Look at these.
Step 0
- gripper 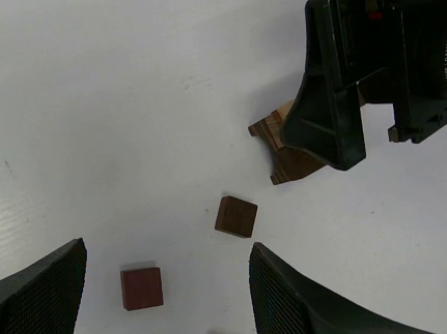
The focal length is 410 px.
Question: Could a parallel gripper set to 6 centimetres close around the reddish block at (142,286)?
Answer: yes

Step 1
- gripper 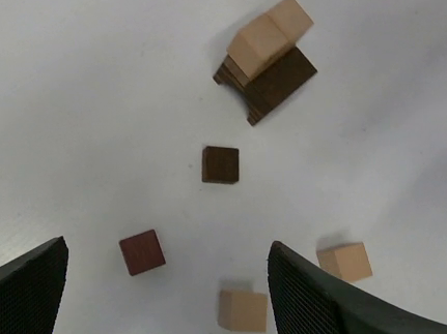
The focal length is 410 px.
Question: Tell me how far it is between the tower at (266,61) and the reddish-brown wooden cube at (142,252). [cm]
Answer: 17.6 centimetres

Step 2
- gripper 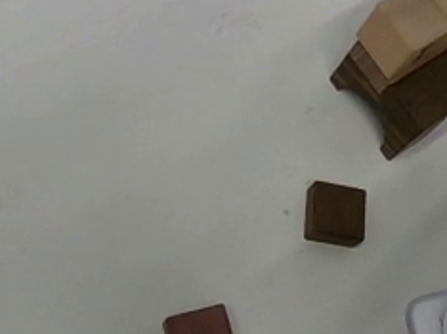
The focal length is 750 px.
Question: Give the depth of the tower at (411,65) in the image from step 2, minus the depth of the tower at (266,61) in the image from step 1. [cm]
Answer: 7.7 centimetres

